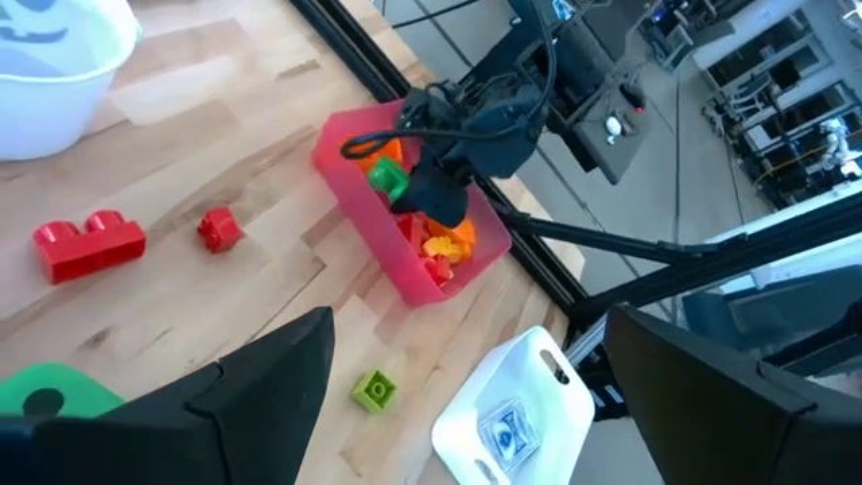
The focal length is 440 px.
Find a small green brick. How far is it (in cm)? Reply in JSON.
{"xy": [372, 392], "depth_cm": 43.3}
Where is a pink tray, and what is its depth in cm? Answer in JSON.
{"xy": [364, 206], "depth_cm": 50.8}
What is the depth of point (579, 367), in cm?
80.2
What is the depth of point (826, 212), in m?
0.52
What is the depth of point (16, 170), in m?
0.34
